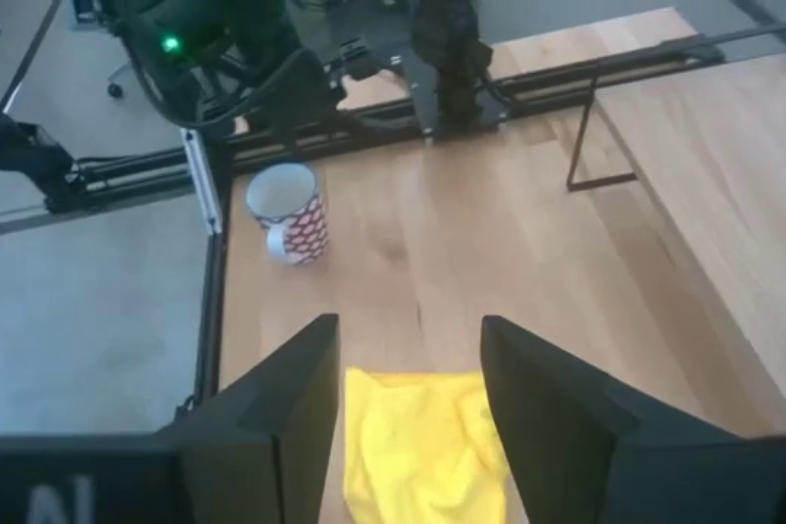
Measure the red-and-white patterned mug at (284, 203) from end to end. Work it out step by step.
True span ≈ 11.9 cm
Edge pixels: (274, 165), (300, 262)
Apparent span = sqrt((300 - 274)^2 + (262 - 165)^2) = 100 px
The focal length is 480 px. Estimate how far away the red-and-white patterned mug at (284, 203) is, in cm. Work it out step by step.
Depth = focal length * true span / apparent span = 480 * 11.9 / 100 = 57.1 cm
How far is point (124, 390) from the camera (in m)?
1.481
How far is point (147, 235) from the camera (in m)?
1.866
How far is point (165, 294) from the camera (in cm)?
167.8
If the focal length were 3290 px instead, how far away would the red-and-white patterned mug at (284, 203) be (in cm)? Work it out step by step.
Depth = focal length * true span / apparent span = 3290 * 11.9 / 100 = 391.5 cm
